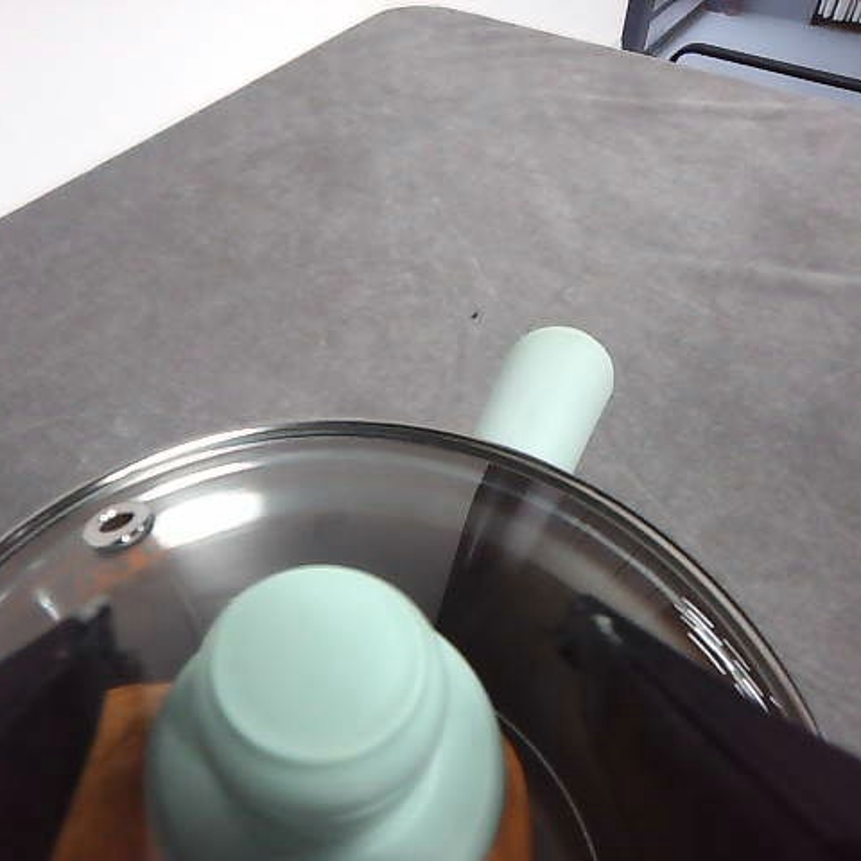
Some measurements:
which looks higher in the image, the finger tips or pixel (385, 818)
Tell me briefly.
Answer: In the image, the finger tips appear higher than pixel (385, 818).
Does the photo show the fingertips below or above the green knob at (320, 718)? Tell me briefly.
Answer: The fingertips appear above the green knob at (320, 718) in the photo.
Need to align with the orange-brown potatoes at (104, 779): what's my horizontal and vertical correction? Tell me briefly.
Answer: 0.031 m left and 0.007 m down, then it's aligned.
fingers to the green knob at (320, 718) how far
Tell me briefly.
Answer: Something like 0.027 m.
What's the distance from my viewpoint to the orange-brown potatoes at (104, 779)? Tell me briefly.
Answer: Roughly 0.104 m from the viewpoint.
